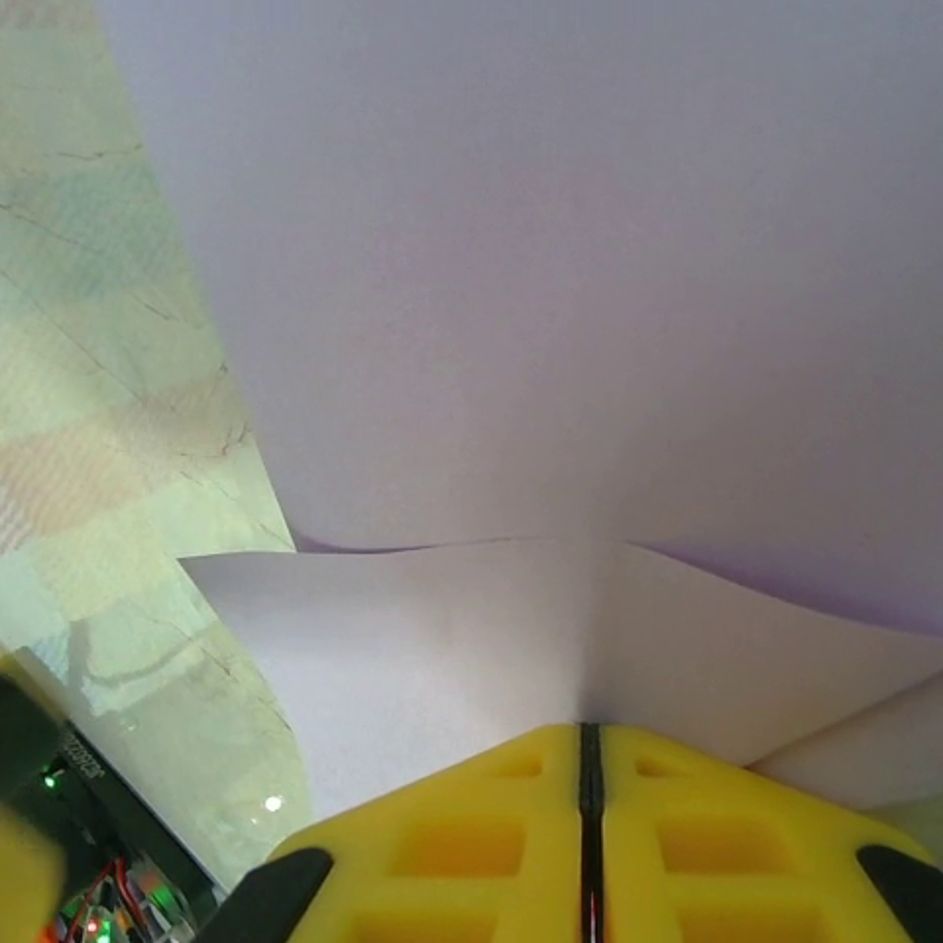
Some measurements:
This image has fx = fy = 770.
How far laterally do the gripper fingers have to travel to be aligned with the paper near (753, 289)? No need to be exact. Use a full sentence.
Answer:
The side-to-side move that centers the gripper on the paper near (753, 289) is 1 centimeter right.
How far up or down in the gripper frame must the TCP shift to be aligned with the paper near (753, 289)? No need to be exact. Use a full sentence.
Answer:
To line the gripper up with the paper near (753, 289) in its own frame, it must move 6 centimeters up.
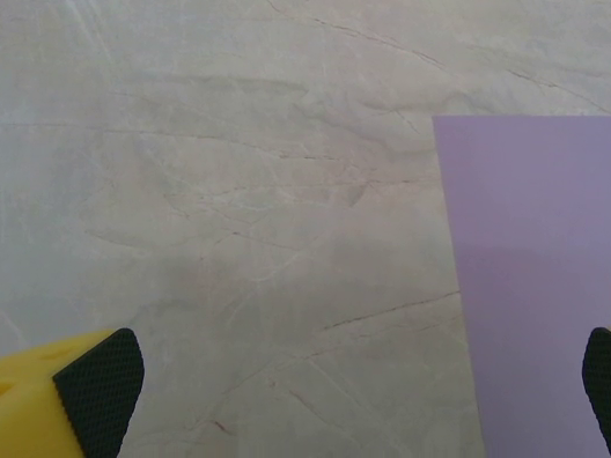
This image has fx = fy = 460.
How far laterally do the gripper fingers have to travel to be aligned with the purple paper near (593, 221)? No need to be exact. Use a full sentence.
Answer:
The side-to-side move that centers the gripper on the purple paper near (593, 221) is 9 centimeters right.
